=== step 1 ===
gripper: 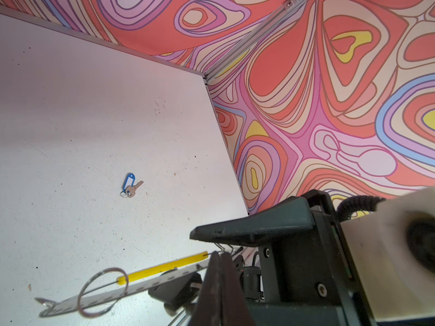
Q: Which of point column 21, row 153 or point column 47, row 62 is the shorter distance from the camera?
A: Point column 21, row 153
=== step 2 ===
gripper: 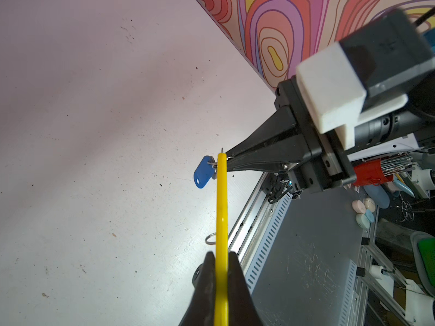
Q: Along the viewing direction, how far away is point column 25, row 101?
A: 0.358 m
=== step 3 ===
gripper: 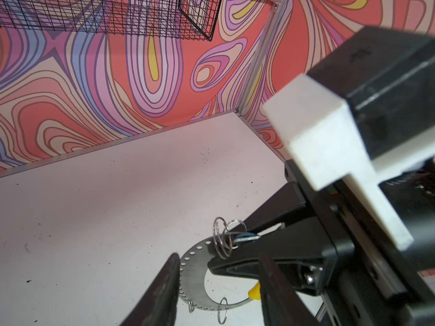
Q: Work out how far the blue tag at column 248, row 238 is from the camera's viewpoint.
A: 0.122 m
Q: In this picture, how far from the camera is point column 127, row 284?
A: 0.408 m
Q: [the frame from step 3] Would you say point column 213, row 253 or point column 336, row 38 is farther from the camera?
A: Point column 336, row 38
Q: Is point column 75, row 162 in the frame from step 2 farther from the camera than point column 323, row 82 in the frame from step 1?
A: No
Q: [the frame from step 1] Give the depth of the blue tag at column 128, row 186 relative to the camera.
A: 0.462 m
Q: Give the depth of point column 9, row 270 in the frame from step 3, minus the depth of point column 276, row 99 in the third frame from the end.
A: -0.361 m
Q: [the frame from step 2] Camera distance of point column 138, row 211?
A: 0.401 m
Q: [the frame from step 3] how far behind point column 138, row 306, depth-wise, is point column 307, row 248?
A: 0.038 m
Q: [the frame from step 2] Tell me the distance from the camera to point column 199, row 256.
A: 0.436 m
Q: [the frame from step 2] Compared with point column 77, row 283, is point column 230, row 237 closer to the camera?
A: No
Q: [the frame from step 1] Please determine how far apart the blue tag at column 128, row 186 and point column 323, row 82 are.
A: 0.693 m
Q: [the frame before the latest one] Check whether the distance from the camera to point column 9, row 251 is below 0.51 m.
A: Yes
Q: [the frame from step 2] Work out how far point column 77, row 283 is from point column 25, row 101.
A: 0.339 m
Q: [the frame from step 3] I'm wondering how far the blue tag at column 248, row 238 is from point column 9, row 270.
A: 0.528 m
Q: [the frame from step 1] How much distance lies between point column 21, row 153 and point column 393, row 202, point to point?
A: 0.503 m
